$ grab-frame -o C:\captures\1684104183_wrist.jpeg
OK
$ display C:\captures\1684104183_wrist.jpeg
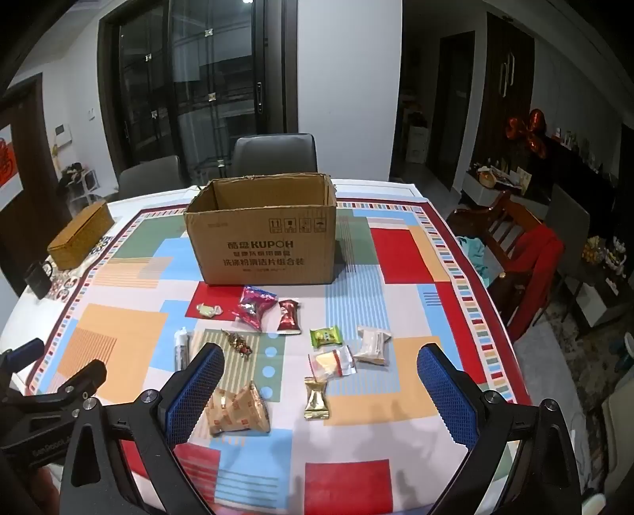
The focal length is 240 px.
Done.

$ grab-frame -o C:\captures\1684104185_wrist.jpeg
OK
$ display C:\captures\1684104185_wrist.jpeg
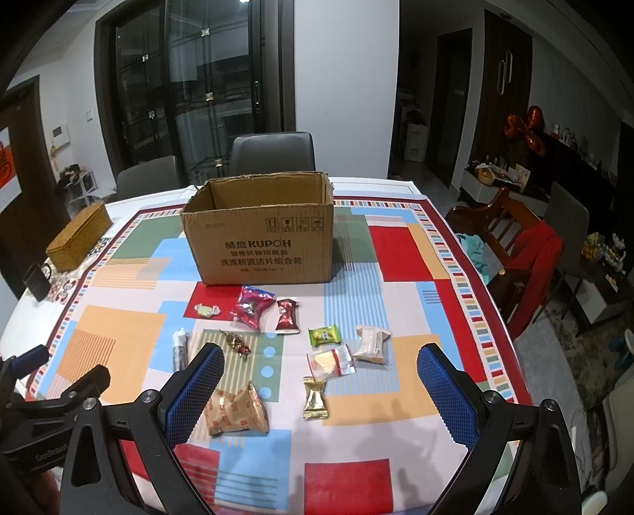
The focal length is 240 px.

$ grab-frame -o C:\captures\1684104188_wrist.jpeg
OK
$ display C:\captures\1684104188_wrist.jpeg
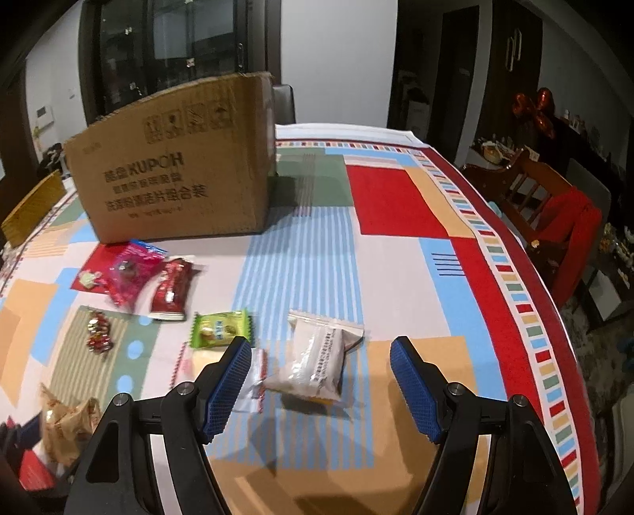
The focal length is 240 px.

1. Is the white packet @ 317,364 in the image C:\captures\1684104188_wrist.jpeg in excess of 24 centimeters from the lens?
no
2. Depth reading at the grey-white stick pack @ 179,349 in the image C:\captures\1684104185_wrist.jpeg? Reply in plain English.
The range from the camera to the grey-white stick pack @ 179,349 in the image C:\captures\1684104185_wrist.jpeg is 30.5 centimeters.
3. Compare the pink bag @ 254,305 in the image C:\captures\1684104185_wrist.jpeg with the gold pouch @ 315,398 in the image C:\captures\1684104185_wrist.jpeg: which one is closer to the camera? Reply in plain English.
Of the pink bag @ 254,305 in the image C:\captures\1684104185_wrist.jpeg and the gold pouch @ 315,398 in the image C:\captures\1684104185_wrist.jpeg, the lower depth value goes to the gold pouch.
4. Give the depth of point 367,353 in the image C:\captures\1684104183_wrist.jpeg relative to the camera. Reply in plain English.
Measured from the camera, point 367,353 in the image C:\captures\1684104183_wrist.jpeg is 30.1 centimeters away.
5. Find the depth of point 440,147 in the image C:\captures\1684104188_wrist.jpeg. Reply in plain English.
Looking through the camera, point 440,147 in the image C:\captures\1684104188_wrist.jpeg is about 254.7 centimeters away.
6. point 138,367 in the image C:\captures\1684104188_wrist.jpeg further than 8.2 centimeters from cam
yes
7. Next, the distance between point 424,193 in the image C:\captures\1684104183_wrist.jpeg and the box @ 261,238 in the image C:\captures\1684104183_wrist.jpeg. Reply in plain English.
In the real scene, point 424,193 in the image C:\captures\1684104183_wrist.jpeg and the box @ 261,238 in the image C:\captures\1684104183_wrist.jpeg are separated by 253.6 centimeters, point to point.
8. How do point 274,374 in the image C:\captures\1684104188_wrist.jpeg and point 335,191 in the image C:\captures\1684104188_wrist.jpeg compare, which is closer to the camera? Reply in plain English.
Looking at point 274,374 in the image C:\captures\1684104188_wrist.jpeg and point 335,191 in the image C:\captures\1684104188_wrist.jpeg, what sits nearer the lens is point 274,374 in the image C:\captures\1684104188_wrist.jpeg.
